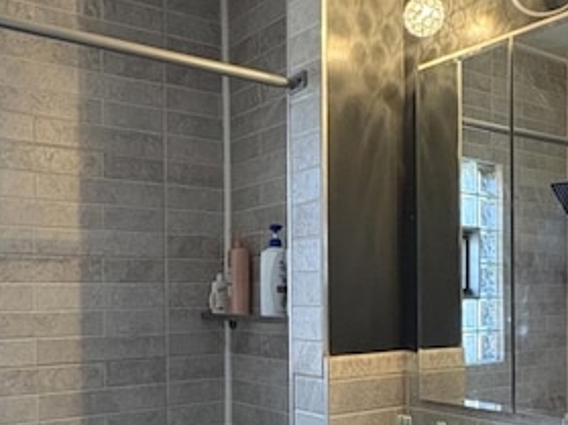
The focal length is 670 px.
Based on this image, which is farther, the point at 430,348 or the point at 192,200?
the point at 192,200

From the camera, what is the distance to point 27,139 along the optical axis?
210 cm

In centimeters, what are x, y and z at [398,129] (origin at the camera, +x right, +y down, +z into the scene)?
(29, -20, 174)

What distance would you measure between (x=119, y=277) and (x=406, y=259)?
3.22ft

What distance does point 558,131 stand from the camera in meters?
1.41

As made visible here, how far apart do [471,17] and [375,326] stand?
746 mm

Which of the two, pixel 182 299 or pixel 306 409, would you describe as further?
pixel 182 299

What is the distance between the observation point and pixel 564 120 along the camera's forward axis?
1.40 m

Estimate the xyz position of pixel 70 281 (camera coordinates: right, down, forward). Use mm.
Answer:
(-663, 223, 2103)

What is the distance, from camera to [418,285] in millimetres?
1660

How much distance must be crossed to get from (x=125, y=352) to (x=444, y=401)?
109 centimetres

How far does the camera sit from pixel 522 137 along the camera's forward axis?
1.48 metres

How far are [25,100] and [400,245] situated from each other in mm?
1212

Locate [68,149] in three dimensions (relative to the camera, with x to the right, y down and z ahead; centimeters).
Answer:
(-67, -18, 216)

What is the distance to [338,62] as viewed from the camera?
5.47 feet

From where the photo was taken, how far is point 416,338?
1.66 meters

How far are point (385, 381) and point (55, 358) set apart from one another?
1046 millimetres

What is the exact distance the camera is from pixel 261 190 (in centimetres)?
230

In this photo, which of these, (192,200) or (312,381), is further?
(192,200)

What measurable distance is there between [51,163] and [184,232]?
18.6 inches

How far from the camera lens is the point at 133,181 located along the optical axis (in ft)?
7.42
